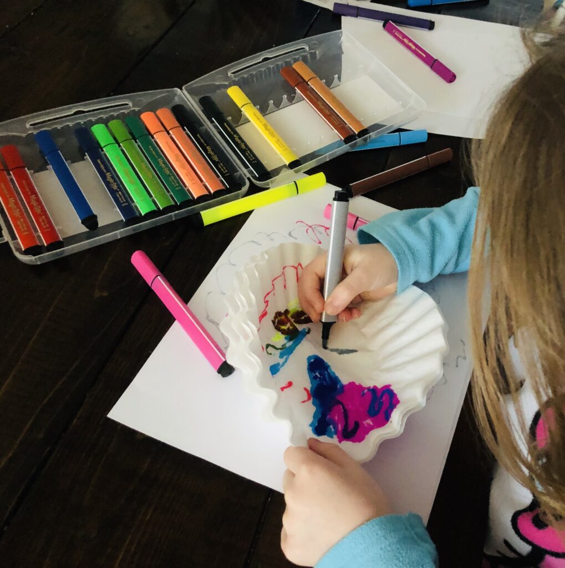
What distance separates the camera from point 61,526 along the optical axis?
339mm

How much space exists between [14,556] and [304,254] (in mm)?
309

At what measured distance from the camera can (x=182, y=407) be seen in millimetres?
397

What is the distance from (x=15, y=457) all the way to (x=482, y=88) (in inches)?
25.5

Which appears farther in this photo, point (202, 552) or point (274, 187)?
point (274, 187)

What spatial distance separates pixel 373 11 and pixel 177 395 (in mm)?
616

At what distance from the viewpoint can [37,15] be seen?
0.72 meters

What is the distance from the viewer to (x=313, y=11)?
0.75 metres

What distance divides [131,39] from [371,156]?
1.24ft

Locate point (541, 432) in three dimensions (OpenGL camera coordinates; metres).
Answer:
(0.21, -0.12, -0.42)

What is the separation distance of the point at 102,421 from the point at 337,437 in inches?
6.9

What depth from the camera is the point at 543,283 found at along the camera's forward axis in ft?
1.02

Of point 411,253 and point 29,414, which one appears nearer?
point 29,414

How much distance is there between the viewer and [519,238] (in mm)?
320

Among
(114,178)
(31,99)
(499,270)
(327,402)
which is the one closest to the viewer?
(499,270)

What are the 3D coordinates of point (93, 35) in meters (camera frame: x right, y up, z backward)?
(-0.25, 0.34, -0.70)

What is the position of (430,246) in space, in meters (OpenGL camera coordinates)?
(0.14, 0.03, -0.47)

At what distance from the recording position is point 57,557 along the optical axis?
0.33 meters

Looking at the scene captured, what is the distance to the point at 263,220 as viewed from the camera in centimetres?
53

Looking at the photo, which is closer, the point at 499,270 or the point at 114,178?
the point at 499,270

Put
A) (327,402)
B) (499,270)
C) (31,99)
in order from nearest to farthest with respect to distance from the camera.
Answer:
1. (499,270)
2. (327,402)
3. (31,99)

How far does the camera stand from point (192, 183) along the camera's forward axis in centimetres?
51

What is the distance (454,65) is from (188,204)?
422mm
